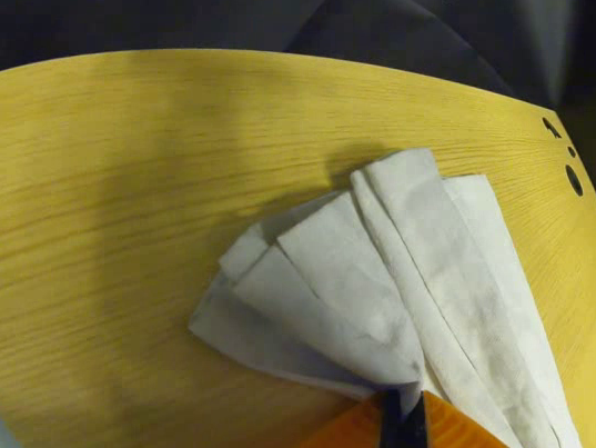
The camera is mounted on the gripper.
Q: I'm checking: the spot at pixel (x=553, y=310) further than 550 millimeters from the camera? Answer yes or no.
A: No.
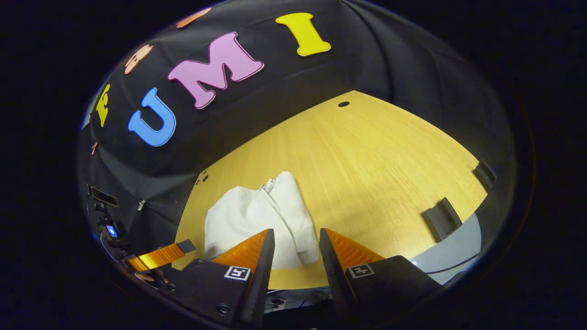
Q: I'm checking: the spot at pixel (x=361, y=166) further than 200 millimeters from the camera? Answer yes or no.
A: Yes.
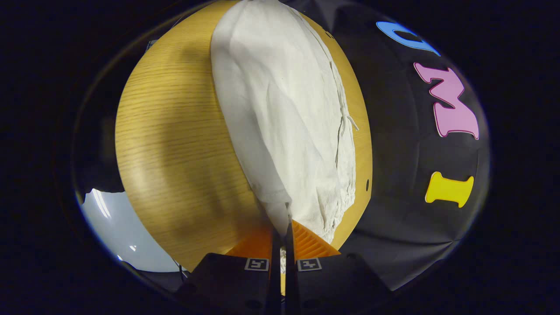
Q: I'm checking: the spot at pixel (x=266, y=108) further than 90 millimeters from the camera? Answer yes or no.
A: Yes.
